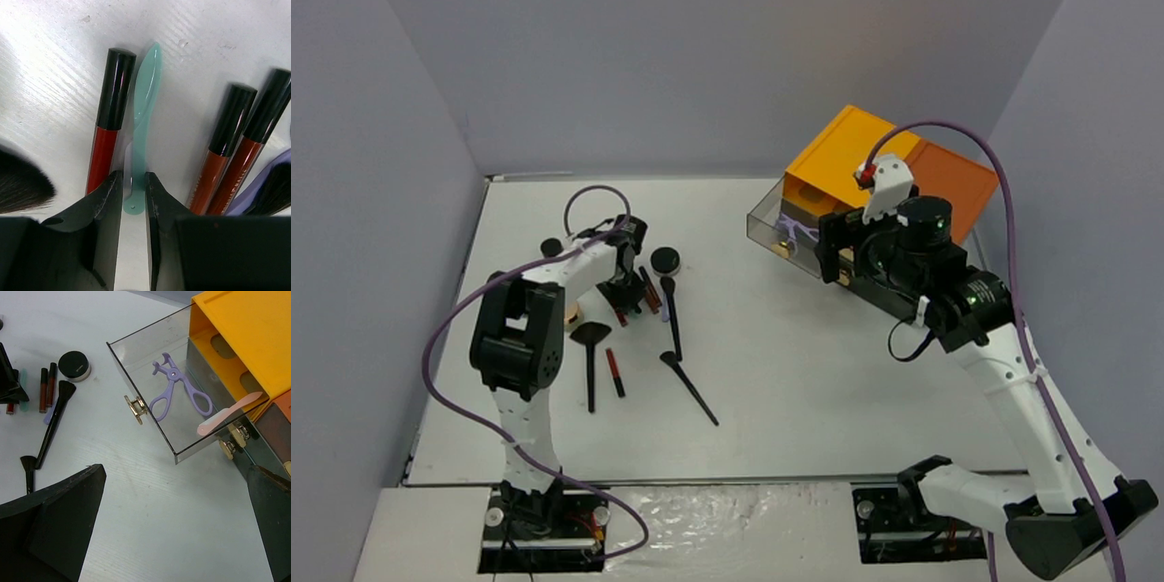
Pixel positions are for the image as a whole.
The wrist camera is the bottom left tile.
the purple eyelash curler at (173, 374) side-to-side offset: 2 mm left
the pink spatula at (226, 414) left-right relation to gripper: Right
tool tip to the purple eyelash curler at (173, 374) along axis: 189 mm
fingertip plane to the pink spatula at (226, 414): 145 mm
